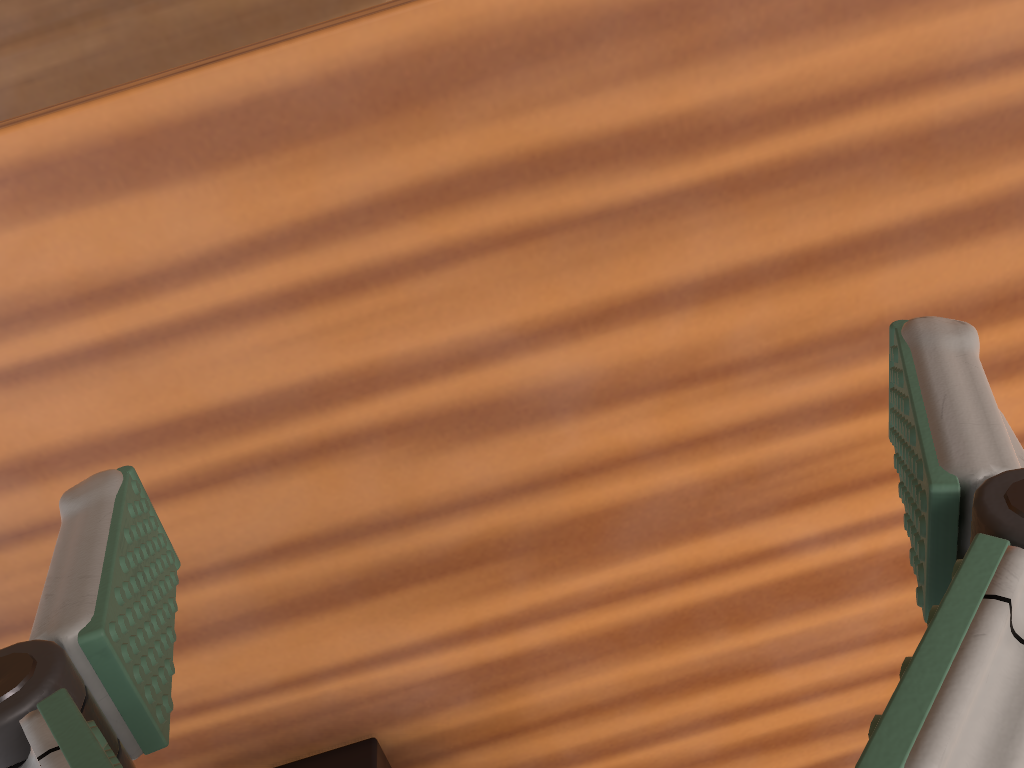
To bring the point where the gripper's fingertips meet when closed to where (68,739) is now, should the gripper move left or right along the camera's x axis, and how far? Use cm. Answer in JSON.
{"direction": "left", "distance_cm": 5.2}

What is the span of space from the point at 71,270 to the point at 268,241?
56mm

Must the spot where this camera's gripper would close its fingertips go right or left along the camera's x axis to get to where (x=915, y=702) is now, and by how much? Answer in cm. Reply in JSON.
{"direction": "right", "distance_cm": 3.9}

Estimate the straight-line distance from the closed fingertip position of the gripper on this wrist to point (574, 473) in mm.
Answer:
137

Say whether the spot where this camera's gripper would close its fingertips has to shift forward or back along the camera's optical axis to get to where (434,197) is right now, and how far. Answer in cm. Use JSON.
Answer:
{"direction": "forward", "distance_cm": 8.4}

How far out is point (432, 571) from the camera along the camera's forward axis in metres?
0.302

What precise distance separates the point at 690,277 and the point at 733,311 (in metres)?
0.020

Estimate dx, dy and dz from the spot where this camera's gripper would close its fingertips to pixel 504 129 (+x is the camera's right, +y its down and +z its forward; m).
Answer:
(-0.002, -0.084, 0.078)

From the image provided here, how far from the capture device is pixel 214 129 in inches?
8.88

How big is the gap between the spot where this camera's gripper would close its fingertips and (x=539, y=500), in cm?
14.0

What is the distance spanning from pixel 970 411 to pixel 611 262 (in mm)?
150

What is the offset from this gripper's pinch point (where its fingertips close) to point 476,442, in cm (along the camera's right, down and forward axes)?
(-1.2, 0.7, 12.3)

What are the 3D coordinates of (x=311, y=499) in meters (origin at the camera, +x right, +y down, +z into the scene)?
(-0.068, 0.039, 0.282)

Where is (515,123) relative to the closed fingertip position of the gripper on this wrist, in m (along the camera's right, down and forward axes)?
(0.001, -0.086, 0.078)

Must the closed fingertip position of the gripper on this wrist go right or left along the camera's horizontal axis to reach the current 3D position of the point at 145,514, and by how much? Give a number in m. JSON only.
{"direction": "left", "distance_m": 0.068}

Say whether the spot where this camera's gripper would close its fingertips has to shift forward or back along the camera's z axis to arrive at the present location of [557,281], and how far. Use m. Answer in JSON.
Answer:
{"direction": "forward", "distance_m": 0.101}

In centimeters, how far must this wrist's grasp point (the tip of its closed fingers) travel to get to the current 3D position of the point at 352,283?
11.2

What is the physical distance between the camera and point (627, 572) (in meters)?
0.315

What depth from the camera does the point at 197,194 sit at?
0.763 ft

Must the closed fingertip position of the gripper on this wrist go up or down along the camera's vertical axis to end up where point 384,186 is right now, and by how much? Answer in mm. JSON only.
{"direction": "up", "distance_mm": 69}
